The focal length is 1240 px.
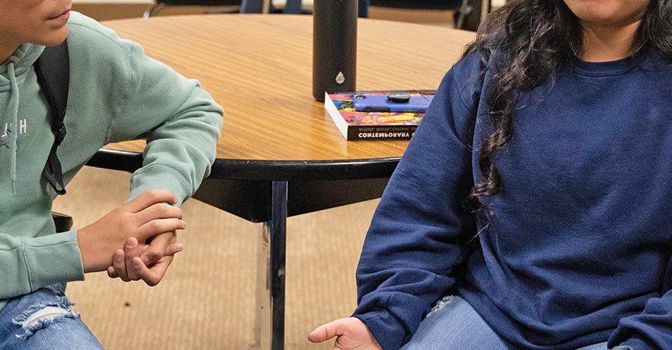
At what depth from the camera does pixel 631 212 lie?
159 centimetres

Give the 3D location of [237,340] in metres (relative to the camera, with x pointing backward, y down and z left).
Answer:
(-2.87, 0.38, 0.23)

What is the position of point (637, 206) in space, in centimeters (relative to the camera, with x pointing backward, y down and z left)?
(-159, 4, -38)

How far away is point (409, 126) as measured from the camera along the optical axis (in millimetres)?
1950

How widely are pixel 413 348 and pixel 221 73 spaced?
854 millimetres

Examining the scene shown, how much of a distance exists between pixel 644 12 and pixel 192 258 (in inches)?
76.4

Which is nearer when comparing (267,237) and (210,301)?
(267,237)

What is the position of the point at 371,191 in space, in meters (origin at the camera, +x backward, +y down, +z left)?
(-2.02, 0.03, -0.06)

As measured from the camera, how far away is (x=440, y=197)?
1.69m

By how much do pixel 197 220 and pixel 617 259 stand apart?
2207mm

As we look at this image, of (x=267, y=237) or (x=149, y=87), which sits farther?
(x=267, y=237)

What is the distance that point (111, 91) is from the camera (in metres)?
1.81

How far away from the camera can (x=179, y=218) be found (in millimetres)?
1744

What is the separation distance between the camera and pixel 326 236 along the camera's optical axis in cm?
356

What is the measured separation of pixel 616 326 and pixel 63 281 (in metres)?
0.75

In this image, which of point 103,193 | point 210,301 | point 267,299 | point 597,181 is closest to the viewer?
point 597,181

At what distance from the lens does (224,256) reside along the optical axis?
3374 millimetres

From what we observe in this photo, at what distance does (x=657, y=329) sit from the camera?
150 centimetres

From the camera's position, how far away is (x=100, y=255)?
169 centimetres

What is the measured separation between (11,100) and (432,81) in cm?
83

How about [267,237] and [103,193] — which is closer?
[267,237]

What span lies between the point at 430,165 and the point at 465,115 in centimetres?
8

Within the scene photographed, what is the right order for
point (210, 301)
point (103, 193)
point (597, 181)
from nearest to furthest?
point (597, 181) → point (210, 301) → point (103, 193)
